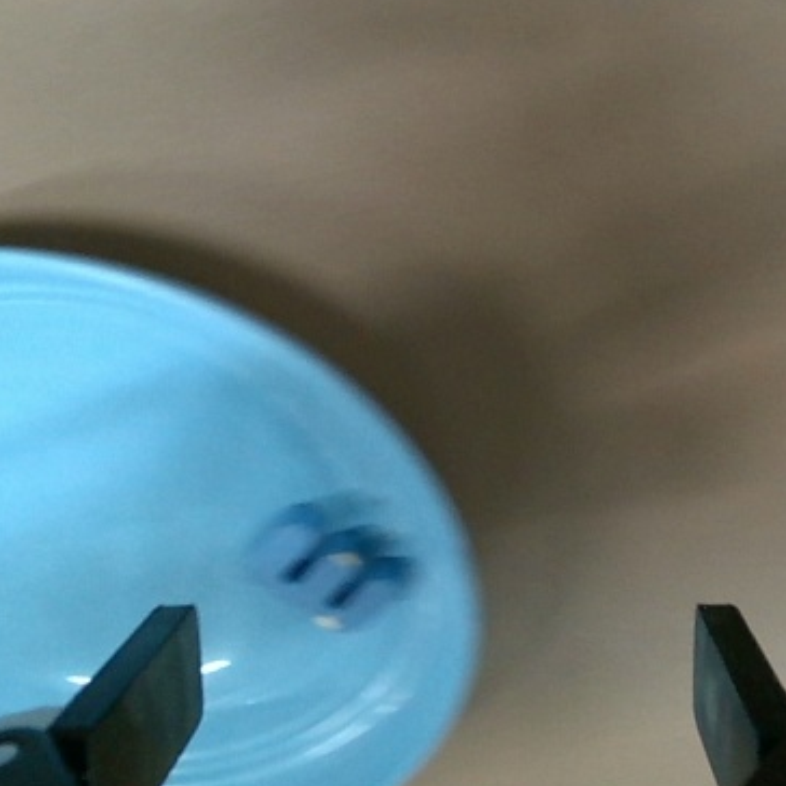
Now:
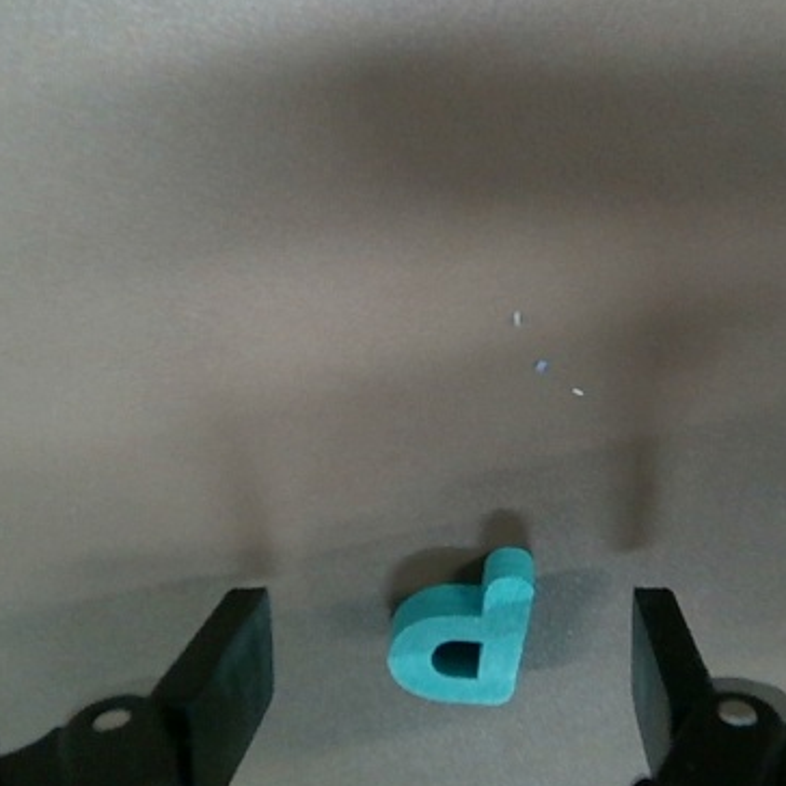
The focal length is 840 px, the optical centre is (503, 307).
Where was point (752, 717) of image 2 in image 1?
on the gripper
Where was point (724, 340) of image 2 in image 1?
out of view
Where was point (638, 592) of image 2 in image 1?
on the gripper
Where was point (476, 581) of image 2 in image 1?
out of view
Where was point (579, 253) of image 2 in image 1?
out of view
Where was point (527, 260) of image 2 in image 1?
out of view
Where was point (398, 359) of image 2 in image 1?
out of view
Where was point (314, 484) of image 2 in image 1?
out of view
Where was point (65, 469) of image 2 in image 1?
out of view
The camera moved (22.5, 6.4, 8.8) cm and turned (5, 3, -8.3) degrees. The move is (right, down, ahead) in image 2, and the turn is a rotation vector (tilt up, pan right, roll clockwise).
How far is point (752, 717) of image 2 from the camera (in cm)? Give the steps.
Same point in image 1: it moves with the camera, so can't triangulate
Depth by eye: about 10.9 cm
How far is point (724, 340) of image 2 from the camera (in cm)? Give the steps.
Same point in image 1: out of view, so can't triangulate
Depth by eye: about 14.4 cm
